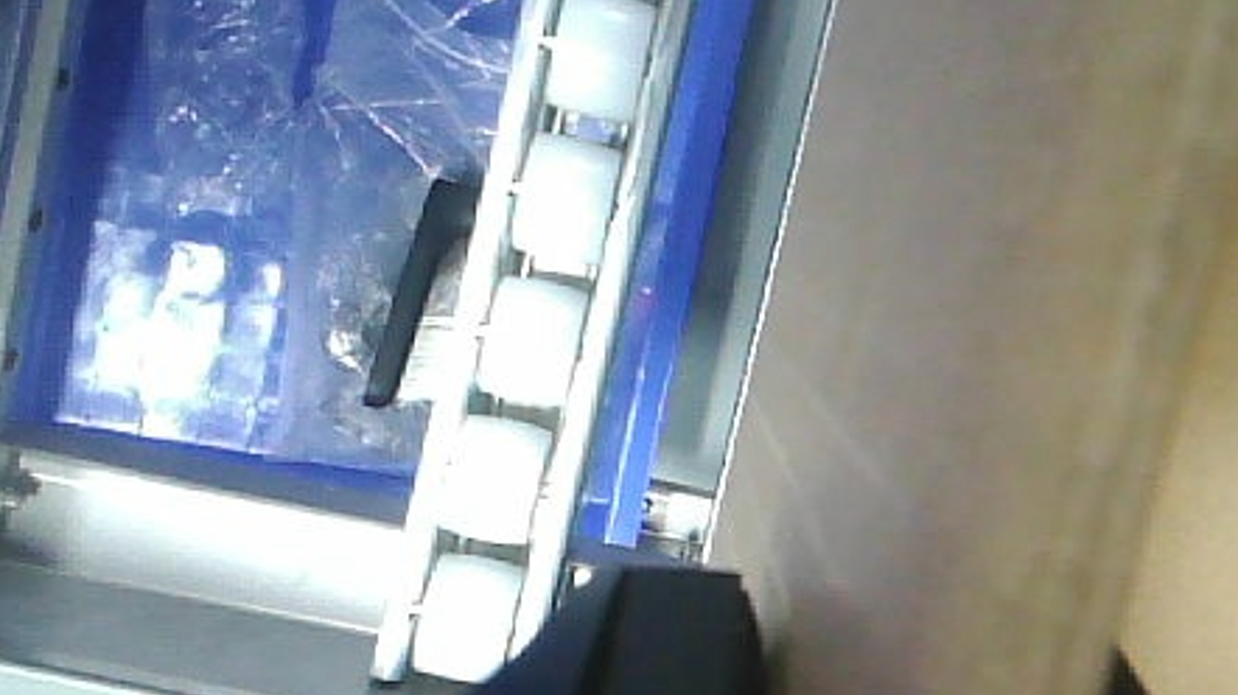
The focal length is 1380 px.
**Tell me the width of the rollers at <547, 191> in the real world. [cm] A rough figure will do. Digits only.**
2

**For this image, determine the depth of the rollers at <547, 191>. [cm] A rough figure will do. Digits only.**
35

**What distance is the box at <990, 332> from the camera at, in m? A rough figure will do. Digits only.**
0.08

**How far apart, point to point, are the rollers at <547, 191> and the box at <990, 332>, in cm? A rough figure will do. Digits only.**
28

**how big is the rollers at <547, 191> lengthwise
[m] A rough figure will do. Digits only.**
0.03

